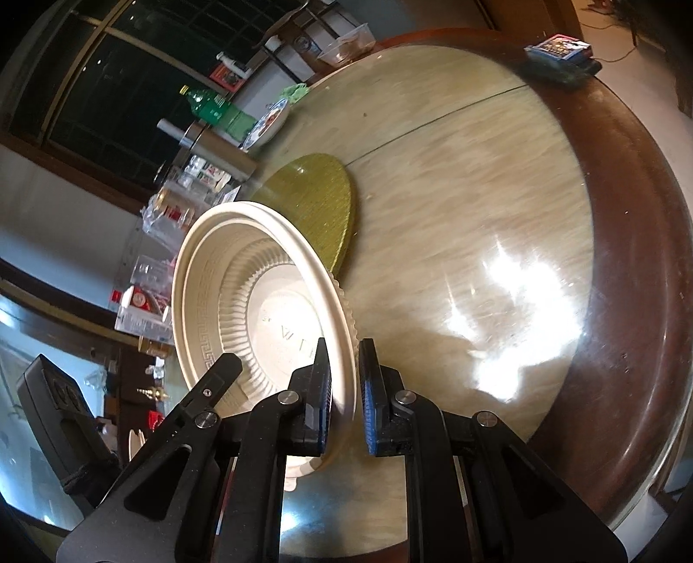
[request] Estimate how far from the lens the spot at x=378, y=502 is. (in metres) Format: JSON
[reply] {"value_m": 0.166}
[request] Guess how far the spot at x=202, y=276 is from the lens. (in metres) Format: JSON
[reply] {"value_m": 0.156}
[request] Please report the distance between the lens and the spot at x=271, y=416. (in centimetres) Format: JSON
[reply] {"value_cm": 6.8}
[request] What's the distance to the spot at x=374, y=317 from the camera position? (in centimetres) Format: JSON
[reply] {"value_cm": 23.5}
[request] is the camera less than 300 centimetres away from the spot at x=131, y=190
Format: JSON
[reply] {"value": true}
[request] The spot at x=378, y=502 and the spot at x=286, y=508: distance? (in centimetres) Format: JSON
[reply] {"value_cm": 12.5}
